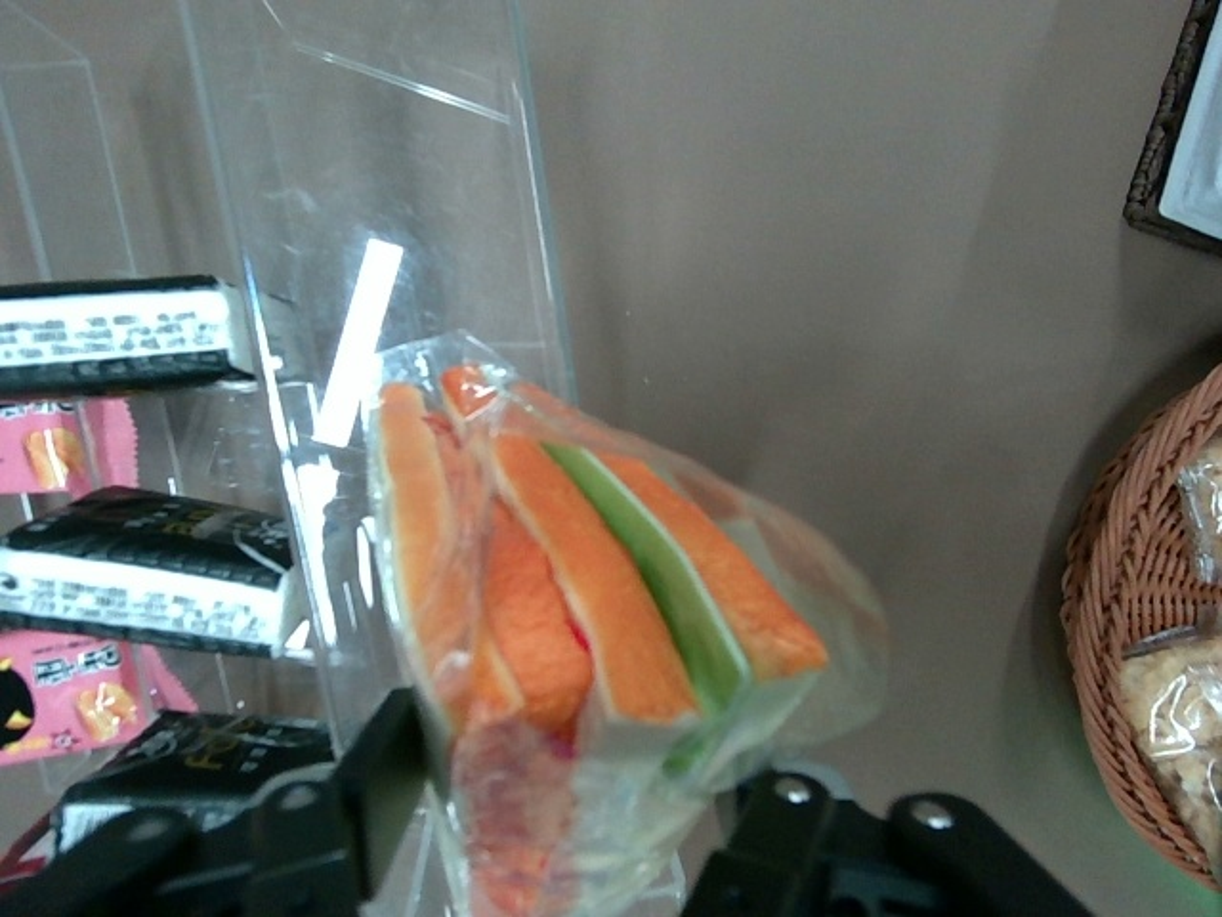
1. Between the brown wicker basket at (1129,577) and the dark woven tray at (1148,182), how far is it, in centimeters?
18.8 centimetres
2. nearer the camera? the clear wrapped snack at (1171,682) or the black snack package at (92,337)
The black snack package
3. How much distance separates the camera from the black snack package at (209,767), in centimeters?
21.0 centimetres
